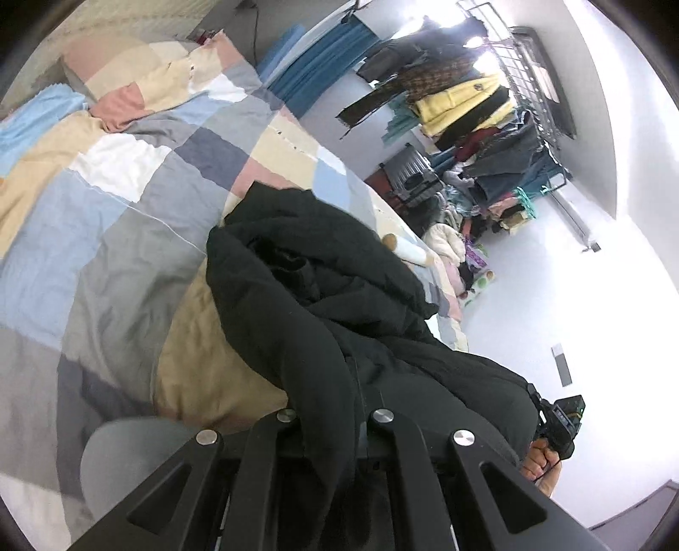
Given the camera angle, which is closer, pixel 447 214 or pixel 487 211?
pixel 487 211

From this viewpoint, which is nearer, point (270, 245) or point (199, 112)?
point (270, 245)

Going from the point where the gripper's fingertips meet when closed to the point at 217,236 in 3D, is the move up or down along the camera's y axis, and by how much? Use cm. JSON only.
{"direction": "up", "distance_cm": 8.1}

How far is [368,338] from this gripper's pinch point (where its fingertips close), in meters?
0.100

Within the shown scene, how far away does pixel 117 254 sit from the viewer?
25.7 centimetres

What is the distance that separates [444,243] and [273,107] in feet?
5.925

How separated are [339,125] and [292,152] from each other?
1.779m

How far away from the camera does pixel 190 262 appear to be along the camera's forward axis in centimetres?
34.9

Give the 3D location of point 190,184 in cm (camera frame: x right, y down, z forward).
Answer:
(-26.9, -20.3, 39.5)

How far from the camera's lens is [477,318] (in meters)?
2.086

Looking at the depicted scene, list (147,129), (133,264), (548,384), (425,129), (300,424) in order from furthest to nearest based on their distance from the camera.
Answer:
(548,384), (425,129), (147,129), (133,264), (300,424)

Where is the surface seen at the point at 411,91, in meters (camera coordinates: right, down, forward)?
(0.387, -1.055, 1.009)

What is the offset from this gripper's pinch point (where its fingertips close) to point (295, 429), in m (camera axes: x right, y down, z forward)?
(-0.014, 0.013, -0.048)

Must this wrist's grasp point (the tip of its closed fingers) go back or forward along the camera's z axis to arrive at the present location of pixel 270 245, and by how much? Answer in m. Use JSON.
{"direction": "forward", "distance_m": 0.089}

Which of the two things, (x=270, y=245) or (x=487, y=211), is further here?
(x=487, y=211)

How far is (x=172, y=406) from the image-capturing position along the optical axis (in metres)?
0.252

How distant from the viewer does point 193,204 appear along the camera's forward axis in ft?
1.277

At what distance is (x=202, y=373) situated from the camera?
0.299 metres

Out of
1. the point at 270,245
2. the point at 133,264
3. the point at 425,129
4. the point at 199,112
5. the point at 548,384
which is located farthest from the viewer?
the point at 548,384

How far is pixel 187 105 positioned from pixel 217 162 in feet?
0.794

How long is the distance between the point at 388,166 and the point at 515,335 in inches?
77.24

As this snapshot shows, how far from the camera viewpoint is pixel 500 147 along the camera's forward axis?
1404 millimetres

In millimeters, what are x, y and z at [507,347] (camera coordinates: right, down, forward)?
(1397, 430, 1787)

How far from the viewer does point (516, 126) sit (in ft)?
4.158

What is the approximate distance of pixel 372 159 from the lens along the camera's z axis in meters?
2.426

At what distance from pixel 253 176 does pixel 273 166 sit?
4.61 inches

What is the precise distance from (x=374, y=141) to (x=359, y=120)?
0.984 m
